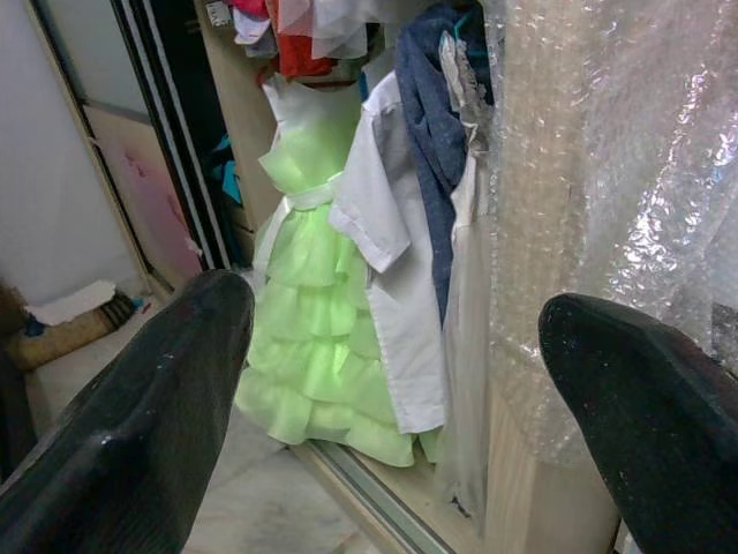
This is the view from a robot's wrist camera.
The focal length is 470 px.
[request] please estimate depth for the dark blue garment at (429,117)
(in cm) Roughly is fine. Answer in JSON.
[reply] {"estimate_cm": 53}
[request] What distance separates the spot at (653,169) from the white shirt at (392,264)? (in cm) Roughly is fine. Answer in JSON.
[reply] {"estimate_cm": 37}
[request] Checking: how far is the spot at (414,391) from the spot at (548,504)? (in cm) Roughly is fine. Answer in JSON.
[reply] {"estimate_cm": 26}
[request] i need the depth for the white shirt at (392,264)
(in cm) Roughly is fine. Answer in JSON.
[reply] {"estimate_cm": 63}
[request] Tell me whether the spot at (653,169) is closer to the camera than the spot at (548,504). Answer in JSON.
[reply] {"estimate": true}
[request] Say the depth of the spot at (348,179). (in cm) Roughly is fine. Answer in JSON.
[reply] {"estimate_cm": 58}
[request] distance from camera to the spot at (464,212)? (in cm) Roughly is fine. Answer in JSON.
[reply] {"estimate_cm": 59}
